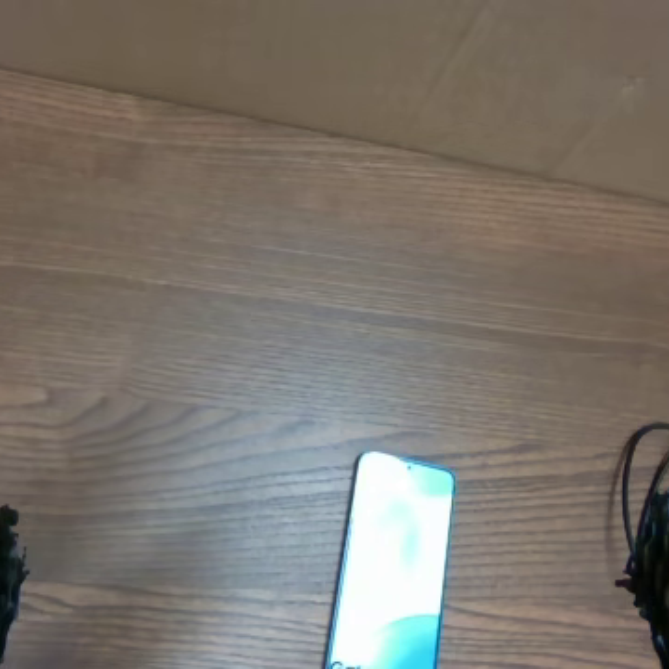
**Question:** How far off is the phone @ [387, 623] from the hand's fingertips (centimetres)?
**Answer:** 35.5 cm

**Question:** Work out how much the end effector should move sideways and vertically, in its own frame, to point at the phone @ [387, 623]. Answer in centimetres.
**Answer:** 5.1 cm right / 28.2 cm down

